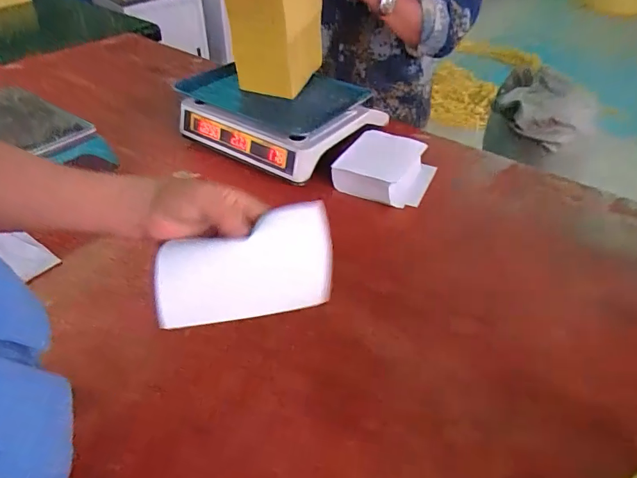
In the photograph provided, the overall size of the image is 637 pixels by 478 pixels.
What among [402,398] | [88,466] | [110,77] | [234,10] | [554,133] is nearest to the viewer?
[88,466]

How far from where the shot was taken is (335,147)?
2.578ft

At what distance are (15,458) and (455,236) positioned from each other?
62.9cm

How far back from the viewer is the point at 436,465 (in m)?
0.424

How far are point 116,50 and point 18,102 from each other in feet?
1.828

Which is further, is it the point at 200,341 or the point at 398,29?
the point at 398,29

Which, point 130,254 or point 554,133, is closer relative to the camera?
point 130,254

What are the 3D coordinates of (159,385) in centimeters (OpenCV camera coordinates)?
(-17.6, 16.2, 48.1)

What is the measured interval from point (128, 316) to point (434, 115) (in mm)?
2484

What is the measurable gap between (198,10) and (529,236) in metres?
2.063

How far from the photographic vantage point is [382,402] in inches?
18.61

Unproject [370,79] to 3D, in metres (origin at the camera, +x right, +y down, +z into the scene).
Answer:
(0.129, -0.394, 1.073)

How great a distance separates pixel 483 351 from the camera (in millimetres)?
532

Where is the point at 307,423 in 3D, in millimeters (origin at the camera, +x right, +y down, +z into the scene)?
(-12, 192, 453)

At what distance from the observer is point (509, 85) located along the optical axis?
69.41 inches

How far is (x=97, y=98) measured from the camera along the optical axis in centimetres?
101.5

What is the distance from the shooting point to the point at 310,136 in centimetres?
72.3

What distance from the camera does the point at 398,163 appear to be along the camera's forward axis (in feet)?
2.594

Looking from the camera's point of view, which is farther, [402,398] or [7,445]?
[402,398]

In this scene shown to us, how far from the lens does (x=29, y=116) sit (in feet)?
2.428

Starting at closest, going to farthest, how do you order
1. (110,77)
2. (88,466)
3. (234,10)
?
(88,466)
(234,10)
(110,77)

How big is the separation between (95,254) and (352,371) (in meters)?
0.403

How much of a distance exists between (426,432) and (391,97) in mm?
846
